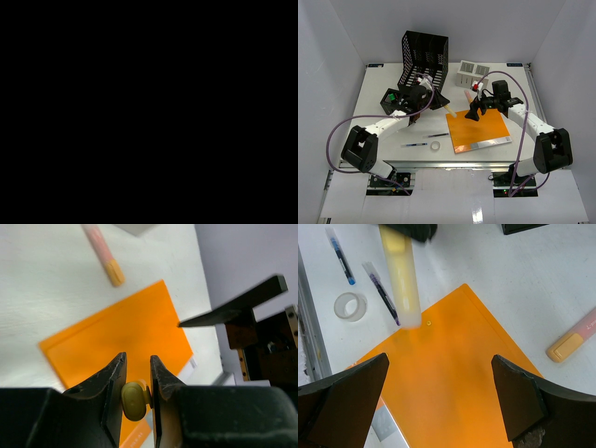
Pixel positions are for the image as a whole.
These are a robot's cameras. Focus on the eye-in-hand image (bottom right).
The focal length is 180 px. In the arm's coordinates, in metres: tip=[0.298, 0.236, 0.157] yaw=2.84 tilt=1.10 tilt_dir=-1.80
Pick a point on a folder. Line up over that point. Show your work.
Folder: pixel (451, 383)
Going straight down, the gripper lands at: (455, 367)
Error right in the image ≈ -0.006 m
Error up in the image ≈ -0.023 m
Image right, in the arm's axes = (cos(yaw), sin(yaw)) = (cos(2.84), sin(2.84)) = (-0.955, 0.297)
Image up, in the arm's axes = (-sin(yaw), cos(yaw)) = (-0.297, -0.955)
Move = error right × image right + error up × image up = -0.006 × (-0.955, 0.297) + (-0.023) × (-0.297, -0.955) = (0.013, 0.020) m
Target = tip + move = (0.298, 0.236) + (0.013, 0.020) = (0.311, 0.256) m
Distance to move = √(0.013² + 0.020²) = 0.024 m
Already lined up (within 0.02 m)? 0.024 ≥ 0.02, so no
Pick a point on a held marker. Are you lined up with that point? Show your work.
Held marker: pixel (401, 274)
Going straight down, the gripper lands at: (455, 367)
Error right in the image ≈ -0.035 m
Error up in the image ≈ 0.075 m
Image right, in the arm's axes = (cos(yaw), sin(yaw)) = (cos(2.84), sin(2.84)) = (-0.955, 0.297)
Image up, in the arm's axes = (-sin(yaw), cos(yaw)) = (-0.297, -0.955)
Move = error right × image right + error up × image up = -0.035 × (-0.955, 0.297) + 0.075 × (-0.297, -0.955) = (0.011, -0.082) m
Target = tip + move = (0.298, 0.236) + (0.011, -0.082) = (0.309, 0.154) m
Distance to move = √(0.011² + (-0.082)²) = 0.083 m
Lined up (within 0.02 m)? 0.083 ≥ 0.02, so no
